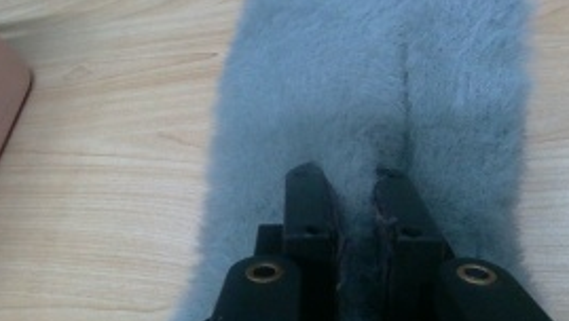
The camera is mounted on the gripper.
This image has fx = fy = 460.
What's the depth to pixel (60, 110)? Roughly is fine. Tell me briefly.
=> Somewhere near 30 cm.
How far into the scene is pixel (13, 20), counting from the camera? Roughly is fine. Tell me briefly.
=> I'd estimate 37 cm.
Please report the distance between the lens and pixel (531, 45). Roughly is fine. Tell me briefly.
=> Around 23 cm.
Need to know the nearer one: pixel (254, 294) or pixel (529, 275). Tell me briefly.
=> Looks like pixel (254, 294).
